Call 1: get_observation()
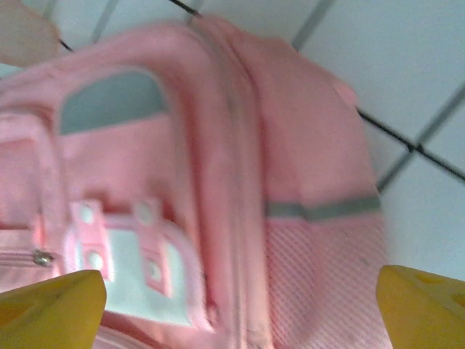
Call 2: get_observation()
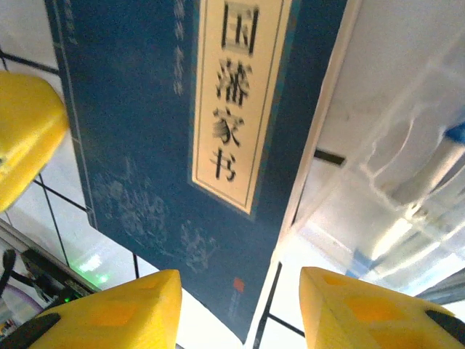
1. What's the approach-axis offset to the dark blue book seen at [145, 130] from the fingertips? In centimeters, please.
5.2 centimetres
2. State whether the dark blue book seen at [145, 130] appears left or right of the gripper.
left
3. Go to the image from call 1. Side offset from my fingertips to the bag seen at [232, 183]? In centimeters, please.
left 0.2 centimetres
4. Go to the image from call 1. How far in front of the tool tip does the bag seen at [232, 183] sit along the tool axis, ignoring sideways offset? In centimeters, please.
7.1 centimetres
